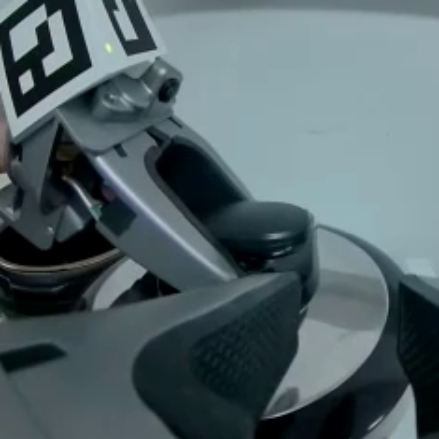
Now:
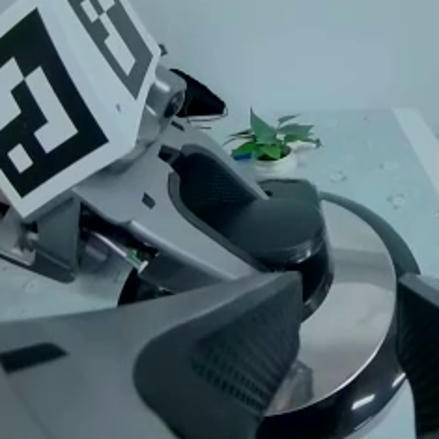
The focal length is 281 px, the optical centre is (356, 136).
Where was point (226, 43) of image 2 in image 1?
[250, 181]
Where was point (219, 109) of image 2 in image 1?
hidden
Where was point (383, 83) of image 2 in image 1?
[397, 230]
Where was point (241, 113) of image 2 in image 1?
hidden
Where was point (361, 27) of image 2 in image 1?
[380, 179]
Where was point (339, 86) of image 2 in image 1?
[354, 232]
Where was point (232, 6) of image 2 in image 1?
[259, 147]
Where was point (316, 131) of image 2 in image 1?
hidden
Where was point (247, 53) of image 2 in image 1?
[269, 192]
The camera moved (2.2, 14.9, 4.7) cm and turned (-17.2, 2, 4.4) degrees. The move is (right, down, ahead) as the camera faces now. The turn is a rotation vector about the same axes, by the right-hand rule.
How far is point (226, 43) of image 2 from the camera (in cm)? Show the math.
In image 1: (250, 181)
Lens distortion: too large to triangulate
Estimated depth ≈ 61.3 cm
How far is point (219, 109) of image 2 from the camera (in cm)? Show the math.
In image 1: hidden, so can't triangulate
Estimated depth ≈ 64.7 cm
